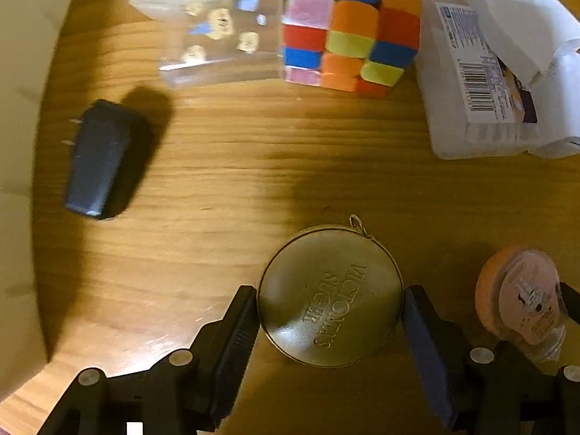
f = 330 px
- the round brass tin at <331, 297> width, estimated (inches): 2.1
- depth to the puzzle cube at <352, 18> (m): 0.110
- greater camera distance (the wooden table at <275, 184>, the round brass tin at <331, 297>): wooden table
